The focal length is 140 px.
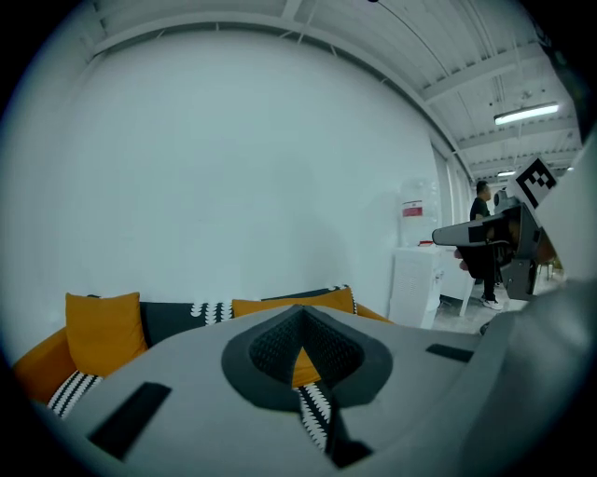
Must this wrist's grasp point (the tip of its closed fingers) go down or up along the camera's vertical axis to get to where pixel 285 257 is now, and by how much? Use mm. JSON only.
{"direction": "down", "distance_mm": 50}

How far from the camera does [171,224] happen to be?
47.8cm

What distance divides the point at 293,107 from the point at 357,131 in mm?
470

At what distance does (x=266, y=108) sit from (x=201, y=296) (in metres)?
0.998

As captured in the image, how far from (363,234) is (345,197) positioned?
0.825 ft

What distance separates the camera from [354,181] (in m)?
0.796

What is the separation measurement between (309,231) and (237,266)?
0.380 m

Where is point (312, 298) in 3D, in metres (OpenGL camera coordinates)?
(0.056, -0.284, -0.605)

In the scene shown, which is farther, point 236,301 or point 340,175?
point 340,175

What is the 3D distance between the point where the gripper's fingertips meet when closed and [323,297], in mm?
563

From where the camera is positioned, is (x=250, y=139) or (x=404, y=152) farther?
(x=404, y=152)

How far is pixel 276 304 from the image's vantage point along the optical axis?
0.539 meters

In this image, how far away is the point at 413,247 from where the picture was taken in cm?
80.3

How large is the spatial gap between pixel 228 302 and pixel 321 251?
52.1cm

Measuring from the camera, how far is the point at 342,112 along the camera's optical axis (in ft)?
2.504

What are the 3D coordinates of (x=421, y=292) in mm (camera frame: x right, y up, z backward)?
(775, -359, -700)

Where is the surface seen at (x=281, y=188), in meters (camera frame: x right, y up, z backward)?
(-0.088, 0.227, -0.647)

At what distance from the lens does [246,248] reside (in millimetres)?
603

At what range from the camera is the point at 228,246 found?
0.574 m

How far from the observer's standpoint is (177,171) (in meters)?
0.472

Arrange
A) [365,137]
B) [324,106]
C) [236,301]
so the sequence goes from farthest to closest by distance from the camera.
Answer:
1. [365,137]
2. [324,106]
3. [236,301]

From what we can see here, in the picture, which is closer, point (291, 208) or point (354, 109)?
point (291, 208)

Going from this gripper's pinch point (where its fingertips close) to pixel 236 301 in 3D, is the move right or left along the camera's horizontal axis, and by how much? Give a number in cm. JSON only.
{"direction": "left", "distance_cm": 25.7}

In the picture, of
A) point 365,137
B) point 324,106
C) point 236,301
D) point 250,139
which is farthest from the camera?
point 365,137

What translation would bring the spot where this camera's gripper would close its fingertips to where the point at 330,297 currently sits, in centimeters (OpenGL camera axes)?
(13.5, -23.3, -50.4)

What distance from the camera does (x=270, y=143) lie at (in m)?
0.616

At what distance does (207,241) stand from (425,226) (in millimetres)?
1229
